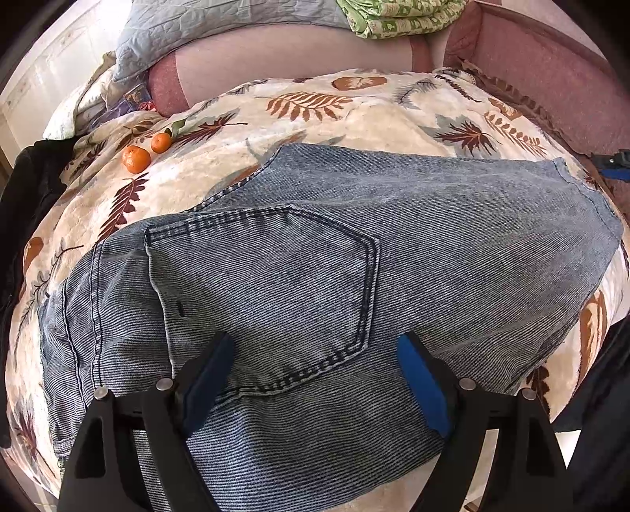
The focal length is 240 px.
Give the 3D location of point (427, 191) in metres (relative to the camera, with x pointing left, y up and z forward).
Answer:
(-0.081, 0.057, 0.152)

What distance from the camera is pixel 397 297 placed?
0.383ft

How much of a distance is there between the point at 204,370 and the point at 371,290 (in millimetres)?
85

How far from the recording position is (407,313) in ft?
0.369

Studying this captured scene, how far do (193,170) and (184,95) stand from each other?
0.396 metres

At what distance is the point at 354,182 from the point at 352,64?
551mm

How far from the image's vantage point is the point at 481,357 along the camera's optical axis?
8.9 cm

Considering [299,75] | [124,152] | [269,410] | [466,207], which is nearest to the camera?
[269,410]

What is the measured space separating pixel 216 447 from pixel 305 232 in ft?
0.397

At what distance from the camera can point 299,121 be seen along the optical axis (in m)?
0.273

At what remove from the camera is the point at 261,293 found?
121 millimetres

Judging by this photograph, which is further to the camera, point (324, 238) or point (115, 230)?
point (115, 230)

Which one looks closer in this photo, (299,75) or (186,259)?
(186,259)

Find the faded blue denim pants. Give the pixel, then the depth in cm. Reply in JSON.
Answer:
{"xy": [433, 244], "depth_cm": 13.0}

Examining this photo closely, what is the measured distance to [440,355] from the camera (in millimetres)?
96

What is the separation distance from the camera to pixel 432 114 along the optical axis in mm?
276

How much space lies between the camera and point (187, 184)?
21.7 centimetres

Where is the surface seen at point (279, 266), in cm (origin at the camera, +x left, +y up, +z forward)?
(1.9, 0.2, 12.9)
